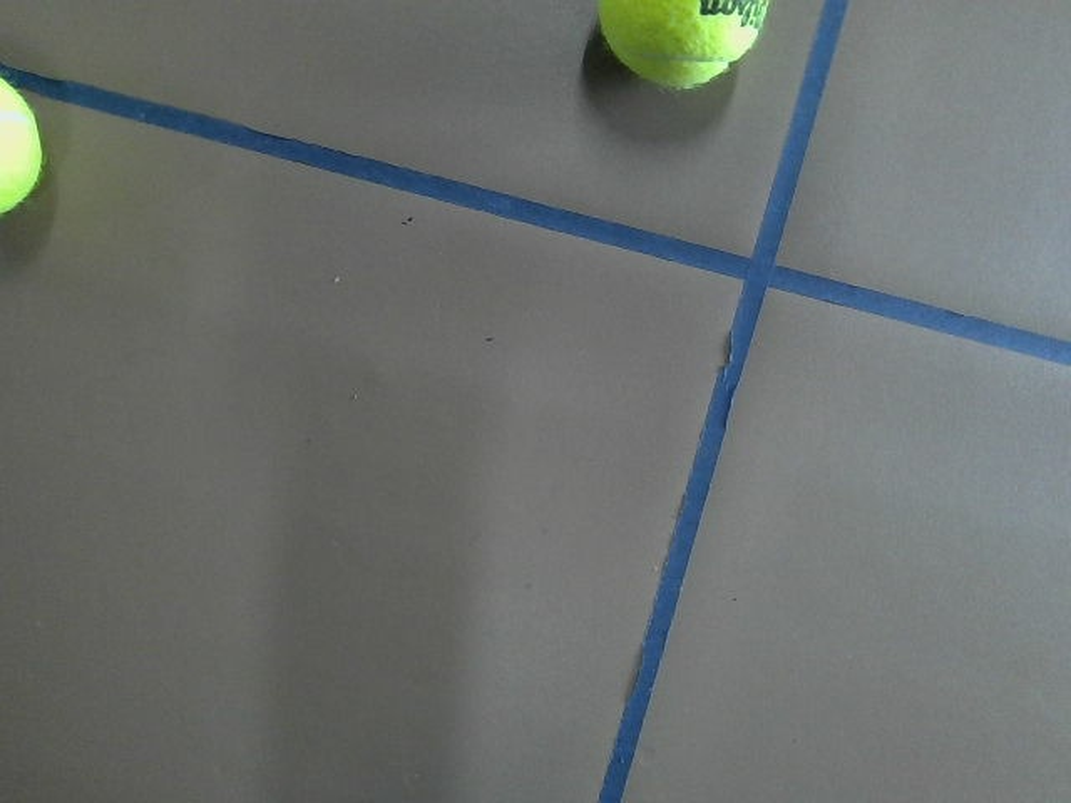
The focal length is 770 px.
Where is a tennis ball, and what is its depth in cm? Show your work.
Location: (678, 42)
Edges: (609, 44), (752, 44)
Size in pixels = 752 - 609 = 143 px
True size ≈ 5.6 cm
Distance = focal length · true size / size in pixels = 770 · 5.6 / 143 = 30.2 cm
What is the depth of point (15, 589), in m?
0.364
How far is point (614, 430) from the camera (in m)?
0.352
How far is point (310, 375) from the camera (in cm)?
35.5
